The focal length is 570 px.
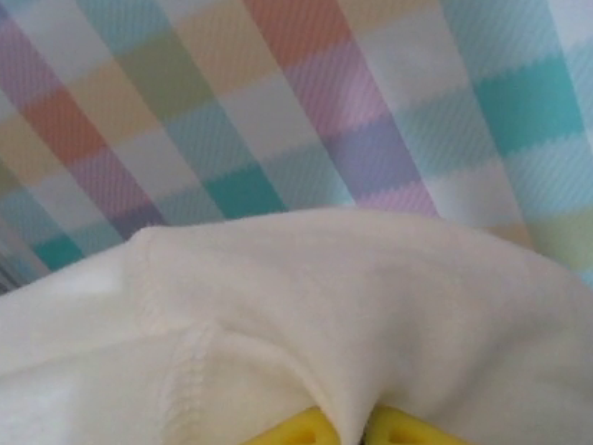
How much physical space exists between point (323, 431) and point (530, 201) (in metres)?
0.57

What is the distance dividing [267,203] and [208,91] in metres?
0.15

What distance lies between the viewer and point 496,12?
1.629ft

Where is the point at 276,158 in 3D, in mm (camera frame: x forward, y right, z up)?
(661, -22, 74)

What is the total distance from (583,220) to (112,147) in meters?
0.56

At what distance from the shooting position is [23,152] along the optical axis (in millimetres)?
774

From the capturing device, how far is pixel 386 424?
8.3 cm

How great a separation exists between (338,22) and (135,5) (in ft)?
0.71

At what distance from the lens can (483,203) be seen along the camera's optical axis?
613 millimetres

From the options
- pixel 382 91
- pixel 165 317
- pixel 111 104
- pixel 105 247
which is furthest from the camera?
pixel 105 247

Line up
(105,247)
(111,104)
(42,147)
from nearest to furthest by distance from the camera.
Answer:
(111,104) < (42,147) < (105,247)

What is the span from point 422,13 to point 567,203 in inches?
9.98

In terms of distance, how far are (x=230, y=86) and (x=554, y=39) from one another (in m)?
0.33

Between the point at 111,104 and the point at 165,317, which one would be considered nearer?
the point at 165,317

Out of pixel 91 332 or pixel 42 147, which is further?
pixel 42 147

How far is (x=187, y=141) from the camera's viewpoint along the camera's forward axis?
2.245 ft

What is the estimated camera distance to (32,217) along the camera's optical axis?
84.8 cm

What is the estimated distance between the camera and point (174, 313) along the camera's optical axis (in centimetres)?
11.7

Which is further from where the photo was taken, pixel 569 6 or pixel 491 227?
pixel 491 227

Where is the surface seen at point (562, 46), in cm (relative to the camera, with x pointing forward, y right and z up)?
(49.5, 24.2, 16.1)

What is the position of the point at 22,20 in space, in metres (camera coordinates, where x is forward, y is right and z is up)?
(0.652, -0.303, 0.224)

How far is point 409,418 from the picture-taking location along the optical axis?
3.32 inches

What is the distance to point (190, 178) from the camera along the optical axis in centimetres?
71.8
